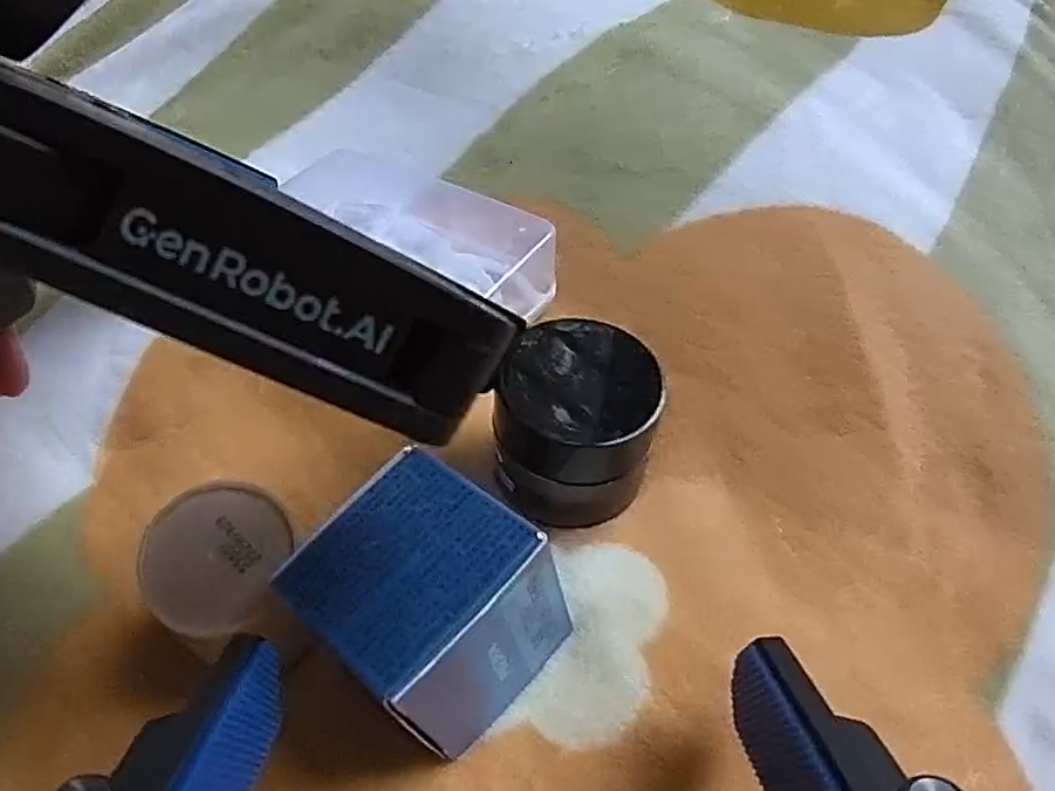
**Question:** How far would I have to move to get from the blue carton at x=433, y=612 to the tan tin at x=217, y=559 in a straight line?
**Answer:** I get 4.7 centimeters.

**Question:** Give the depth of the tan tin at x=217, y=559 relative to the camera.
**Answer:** About 12.7 centimeters from the camera.

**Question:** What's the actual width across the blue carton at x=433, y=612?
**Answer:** 4.7 centimeters

